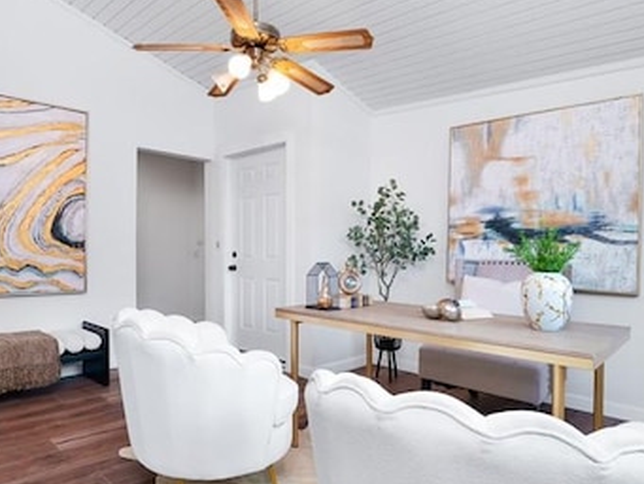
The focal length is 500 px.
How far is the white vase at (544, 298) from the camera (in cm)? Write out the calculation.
Endpoints: (547, 272), (547, 332)
Real size ≈ 27.3 cm
Size in the image = 332 − 272 = 60 px
Distance from the camera = focal length × real size / size in the image = 500 × 27.3 / 60 = 227.5 cm
